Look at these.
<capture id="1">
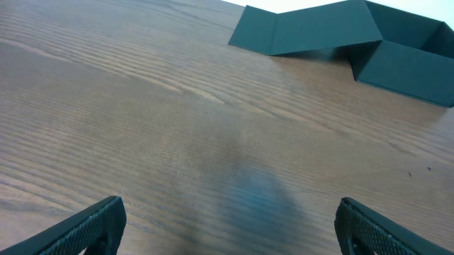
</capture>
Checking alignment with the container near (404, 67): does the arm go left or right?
Right
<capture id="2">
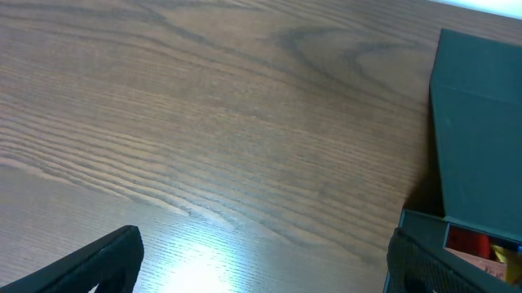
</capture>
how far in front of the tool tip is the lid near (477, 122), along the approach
22.3 cm
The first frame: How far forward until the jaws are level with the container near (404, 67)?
31.4 cm
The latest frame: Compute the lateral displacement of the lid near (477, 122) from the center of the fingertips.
Right 25.6 cm
